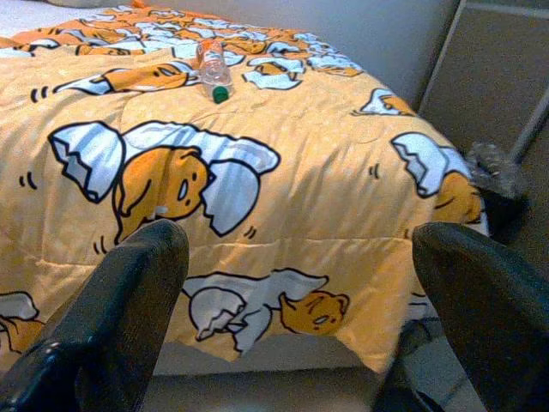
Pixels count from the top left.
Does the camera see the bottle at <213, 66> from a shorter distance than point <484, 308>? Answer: no
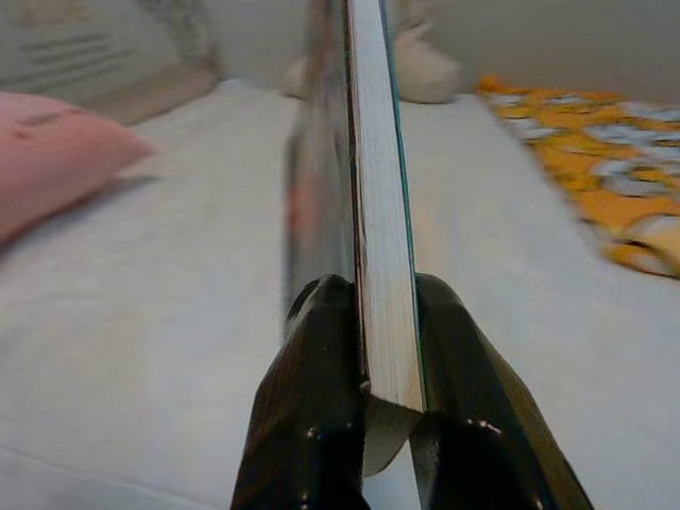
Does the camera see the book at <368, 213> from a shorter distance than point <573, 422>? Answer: yes
